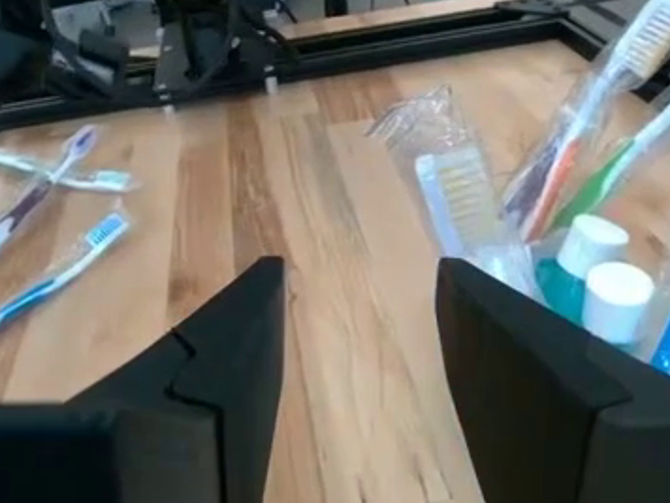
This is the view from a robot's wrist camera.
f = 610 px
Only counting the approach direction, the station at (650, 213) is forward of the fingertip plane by 270 mm.
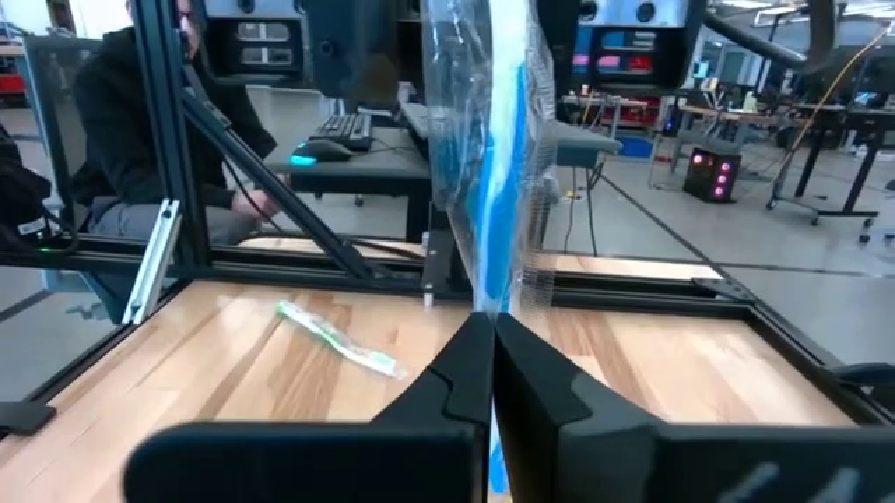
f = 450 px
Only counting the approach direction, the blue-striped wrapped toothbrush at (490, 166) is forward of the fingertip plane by 24 mm.
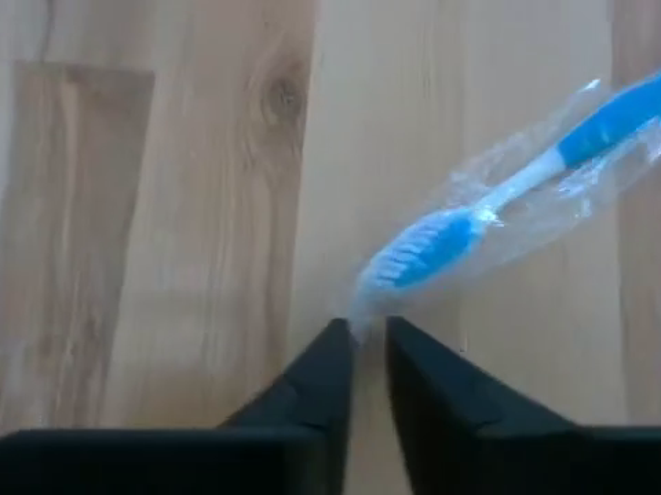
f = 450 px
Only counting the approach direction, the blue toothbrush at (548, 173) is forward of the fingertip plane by 27 mm.
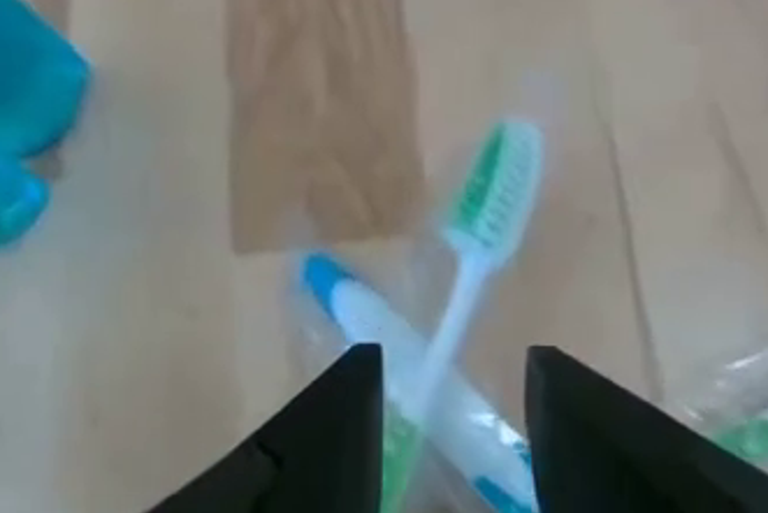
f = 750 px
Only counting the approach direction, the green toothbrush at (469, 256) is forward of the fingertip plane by 58 mm.
